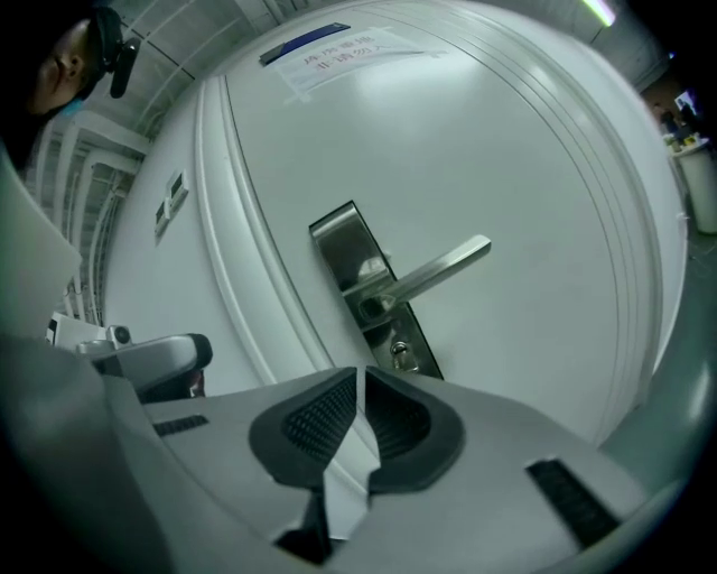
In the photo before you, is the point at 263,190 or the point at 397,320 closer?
the point at 397,320

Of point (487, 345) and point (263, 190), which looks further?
point (263, 190)

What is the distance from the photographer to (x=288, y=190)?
22.5 cm

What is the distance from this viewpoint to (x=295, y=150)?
0.723 feet

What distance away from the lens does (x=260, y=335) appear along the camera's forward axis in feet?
0.74

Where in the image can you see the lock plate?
(370, 293)

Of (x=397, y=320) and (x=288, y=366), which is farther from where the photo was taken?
(x=288, y=366)

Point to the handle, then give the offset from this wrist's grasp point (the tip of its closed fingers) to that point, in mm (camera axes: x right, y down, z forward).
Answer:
[444,268], offset (78, -67, 26)

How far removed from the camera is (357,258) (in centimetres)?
20.1

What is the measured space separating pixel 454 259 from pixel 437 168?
148mm

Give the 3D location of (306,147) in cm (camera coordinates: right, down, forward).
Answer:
(-8.3, -21.6, 21.7)

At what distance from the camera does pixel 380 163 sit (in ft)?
0.66

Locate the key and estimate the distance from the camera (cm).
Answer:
(400, 357), 20.0 cm

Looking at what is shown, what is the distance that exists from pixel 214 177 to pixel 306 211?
0.23 metres

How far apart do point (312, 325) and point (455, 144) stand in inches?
13.17

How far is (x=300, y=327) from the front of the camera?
232 mm

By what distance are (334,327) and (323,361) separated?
56 millimetres

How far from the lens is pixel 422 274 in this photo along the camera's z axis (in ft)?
0.46

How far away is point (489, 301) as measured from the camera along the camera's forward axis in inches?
7.38

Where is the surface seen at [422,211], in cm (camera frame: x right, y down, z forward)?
(8.0, -9.3, 19.6)
